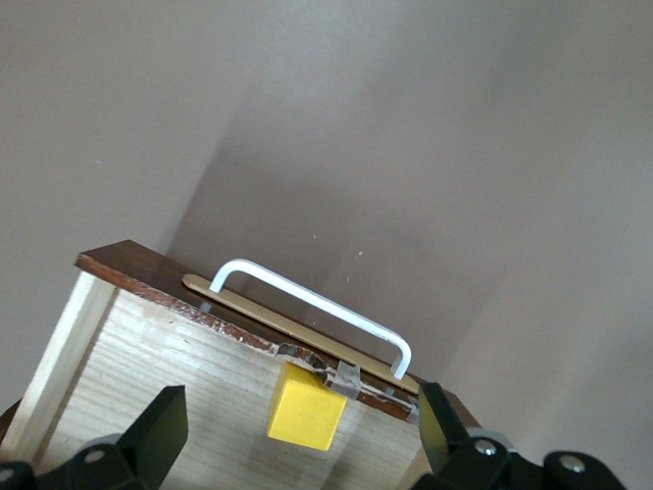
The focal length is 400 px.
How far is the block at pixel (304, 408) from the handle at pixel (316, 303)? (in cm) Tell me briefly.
Straight line: 7.8 cm.

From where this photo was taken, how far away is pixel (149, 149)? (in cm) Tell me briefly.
Estimated at 40.7 cm.

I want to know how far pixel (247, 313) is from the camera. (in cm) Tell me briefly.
Approximately 28.7 cm.

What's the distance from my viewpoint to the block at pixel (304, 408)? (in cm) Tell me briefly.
It's about 29.1 cm away.

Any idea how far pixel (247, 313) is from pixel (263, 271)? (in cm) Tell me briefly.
My estimate is 3.3 cm.

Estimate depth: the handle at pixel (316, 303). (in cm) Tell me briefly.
I'd estimate 29.9 cm.

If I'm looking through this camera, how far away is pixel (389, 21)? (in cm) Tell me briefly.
Close to 39.8 cm.

